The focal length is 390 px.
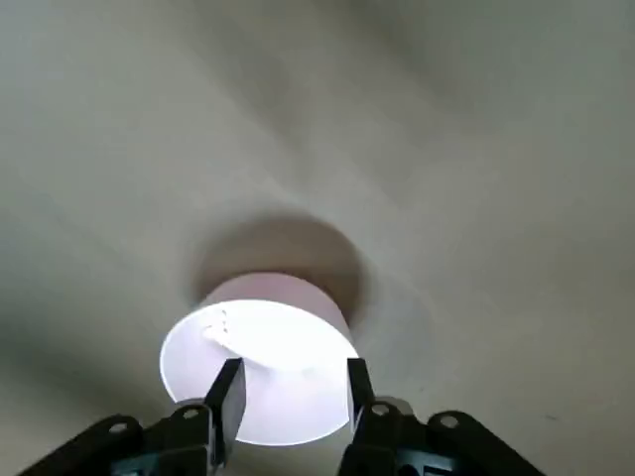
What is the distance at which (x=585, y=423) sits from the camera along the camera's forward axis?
29.0 centimetres

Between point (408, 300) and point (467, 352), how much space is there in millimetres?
63

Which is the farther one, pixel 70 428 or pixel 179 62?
pixel 70 428

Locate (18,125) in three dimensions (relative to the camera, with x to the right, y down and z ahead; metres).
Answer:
(-0.156, -0.059, 0.198)

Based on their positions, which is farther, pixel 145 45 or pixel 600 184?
pixel 600 184

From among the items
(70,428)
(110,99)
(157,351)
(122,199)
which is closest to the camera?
(110,99)

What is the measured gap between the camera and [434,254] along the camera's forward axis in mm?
222

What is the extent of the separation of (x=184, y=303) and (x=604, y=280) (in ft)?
0.85

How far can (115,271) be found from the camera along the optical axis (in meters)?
0.24

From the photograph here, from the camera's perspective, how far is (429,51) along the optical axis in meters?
0.17

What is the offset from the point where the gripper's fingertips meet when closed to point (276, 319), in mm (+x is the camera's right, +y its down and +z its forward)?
(-18, -4, 87)

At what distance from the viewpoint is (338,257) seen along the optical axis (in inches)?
8.94

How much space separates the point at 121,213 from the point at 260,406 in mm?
148

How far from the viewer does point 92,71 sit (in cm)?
18.3

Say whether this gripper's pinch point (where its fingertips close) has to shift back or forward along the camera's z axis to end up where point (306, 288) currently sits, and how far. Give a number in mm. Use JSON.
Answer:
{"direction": "forward", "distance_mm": 69}

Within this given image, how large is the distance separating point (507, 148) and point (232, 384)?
16.6 cm

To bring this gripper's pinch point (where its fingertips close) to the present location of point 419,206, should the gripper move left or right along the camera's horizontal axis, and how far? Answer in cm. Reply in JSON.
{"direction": "right", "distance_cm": 6.3}

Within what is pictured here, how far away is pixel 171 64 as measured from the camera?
179 mm

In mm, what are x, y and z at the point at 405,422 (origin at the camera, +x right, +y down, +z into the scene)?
(23, 49, 103)

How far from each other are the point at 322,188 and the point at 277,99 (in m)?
0.05

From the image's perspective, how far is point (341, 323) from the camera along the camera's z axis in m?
0.22

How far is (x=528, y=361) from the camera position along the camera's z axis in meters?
0.26

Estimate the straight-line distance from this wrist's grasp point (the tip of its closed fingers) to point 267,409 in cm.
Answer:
11.1

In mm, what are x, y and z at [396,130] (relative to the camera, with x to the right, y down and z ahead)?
(38, -54, 189)

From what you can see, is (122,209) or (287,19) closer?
(287,19)

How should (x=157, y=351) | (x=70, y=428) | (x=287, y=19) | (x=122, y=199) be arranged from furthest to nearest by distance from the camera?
(x=70, y=428) → (x=157, y=351) → (x=122, y=199) → (x=287, y=19)

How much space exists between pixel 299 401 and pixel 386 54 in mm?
209
